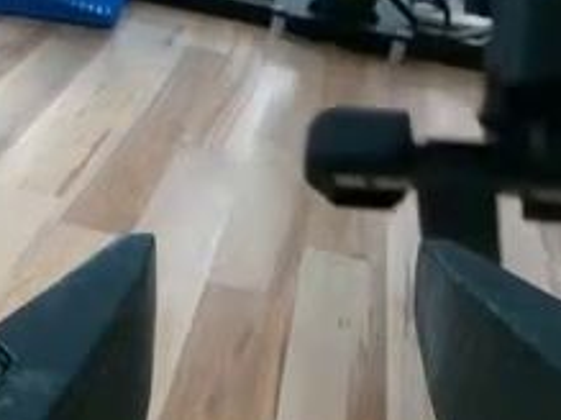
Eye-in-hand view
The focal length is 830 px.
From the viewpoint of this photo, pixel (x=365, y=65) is 72.5 cm away.
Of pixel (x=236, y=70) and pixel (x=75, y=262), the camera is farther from pixel (x=236, y=70).
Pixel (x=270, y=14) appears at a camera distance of 76.0 cm.
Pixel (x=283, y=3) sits 75.6 cm from the camera.
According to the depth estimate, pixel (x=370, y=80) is 69.4 cm from the camera.
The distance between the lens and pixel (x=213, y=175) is 50.1 cm.
